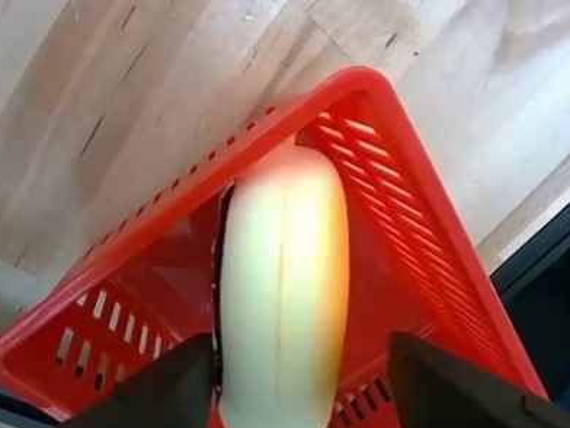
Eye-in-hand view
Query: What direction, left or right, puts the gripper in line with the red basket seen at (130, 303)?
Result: left
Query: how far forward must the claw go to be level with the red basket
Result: 5.3cm
